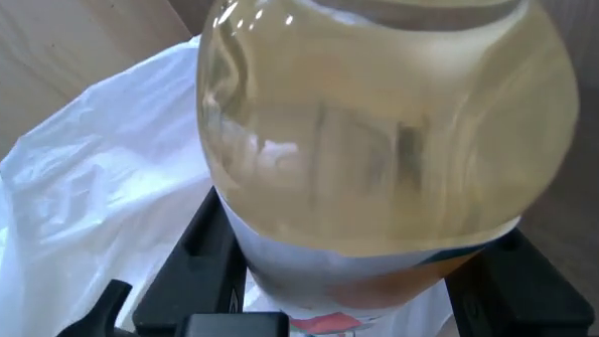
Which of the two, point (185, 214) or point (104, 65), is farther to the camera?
point (104, 65)

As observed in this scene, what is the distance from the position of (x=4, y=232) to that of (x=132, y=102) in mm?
127

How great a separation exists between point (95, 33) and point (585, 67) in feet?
1.779

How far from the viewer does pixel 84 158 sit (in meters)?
0.248

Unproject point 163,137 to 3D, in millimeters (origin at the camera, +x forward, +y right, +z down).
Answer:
(239, -98, -22)

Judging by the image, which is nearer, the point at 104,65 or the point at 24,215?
the point at 24,215

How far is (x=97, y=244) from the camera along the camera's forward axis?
252 millimetres

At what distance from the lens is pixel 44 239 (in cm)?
23.6

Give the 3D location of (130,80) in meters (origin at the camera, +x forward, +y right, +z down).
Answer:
(0.209, -0.107, -0.055)

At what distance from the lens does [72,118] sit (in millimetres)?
246

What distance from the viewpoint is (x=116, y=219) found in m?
0.253

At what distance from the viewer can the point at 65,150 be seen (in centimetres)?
24.6

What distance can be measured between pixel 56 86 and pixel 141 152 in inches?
12.88

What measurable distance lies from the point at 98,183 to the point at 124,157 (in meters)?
0.026

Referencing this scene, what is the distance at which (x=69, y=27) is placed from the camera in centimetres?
43.9

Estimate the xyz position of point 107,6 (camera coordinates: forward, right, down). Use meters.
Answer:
(0.445, -0.258, -0.218)

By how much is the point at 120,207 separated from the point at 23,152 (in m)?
0.075

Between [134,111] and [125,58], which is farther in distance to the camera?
[125,58]

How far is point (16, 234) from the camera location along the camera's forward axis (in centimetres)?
23.0

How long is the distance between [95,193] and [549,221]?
308 mm

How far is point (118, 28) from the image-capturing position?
46.4cm
